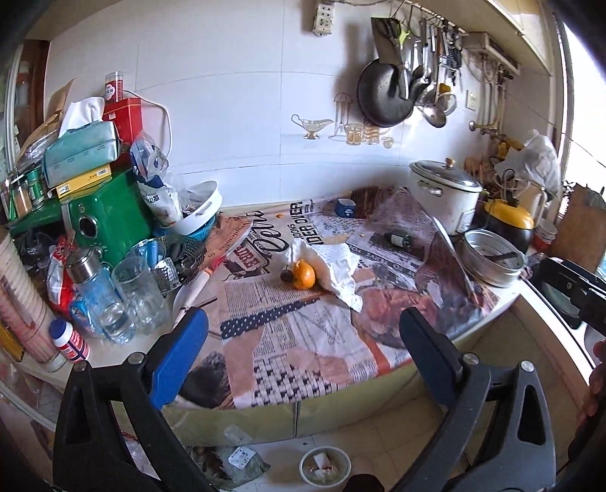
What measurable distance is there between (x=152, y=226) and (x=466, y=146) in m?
1.231

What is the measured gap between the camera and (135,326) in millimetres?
331

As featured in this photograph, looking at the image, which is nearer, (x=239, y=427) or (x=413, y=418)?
(x=239, y=427)

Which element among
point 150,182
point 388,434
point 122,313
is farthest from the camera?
point 388,434

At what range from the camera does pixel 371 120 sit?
0.626 meters

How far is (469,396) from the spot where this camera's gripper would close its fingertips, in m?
0.100

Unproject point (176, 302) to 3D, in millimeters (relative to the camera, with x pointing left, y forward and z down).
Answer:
(242, 391, 112)

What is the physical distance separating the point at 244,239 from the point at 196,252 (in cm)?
16.3

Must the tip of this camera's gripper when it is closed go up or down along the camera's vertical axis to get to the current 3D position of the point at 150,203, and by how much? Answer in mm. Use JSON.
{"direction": "up", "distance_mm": 130}

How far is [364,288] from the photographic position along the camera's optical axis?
47.9 centimetres

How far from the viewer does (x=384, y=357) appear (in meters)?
0.339

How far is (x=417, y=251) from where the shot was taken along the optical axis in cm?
58.5

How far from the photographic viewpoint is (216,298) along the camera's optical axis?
0.438m

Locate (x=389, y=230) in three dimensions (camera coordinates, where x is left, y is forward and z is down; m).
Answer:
(-0.252, 0.649, -0.040)

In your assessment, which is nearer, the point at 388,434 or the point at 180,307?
the point at 180,307

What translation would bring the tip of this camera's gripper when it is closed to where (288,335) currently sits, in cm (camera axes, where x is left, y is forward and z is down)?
(2.6, 24.8, 12.1)

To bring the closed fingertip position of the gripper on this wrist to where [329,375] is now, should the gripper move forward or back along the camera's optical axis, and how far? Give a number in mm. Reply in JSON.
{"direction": "forward", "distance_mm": 184}

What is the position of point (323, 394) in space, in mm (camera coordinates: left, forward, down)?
(-31, 306, 232)

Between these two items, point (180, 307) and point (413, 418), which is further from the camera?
point (413, 418)

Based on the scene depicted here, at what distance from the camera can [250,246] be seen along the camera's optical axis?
1.950ft

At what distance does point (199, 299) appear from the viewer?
1.413 feet

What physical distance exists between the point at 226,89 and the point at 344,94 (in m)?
0.343

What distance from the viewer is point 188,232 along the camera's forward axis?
51.9cm

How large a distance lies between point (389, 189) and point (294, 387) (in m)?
0.726

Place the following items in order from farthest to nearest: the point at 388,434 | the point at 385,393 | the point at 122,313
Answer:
the point at 388,434 → the point at 385,393 → the point at 122,313

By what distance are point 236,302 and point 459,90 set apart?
3.217ft

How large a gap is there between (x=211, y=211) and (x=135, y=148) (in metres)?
0.248
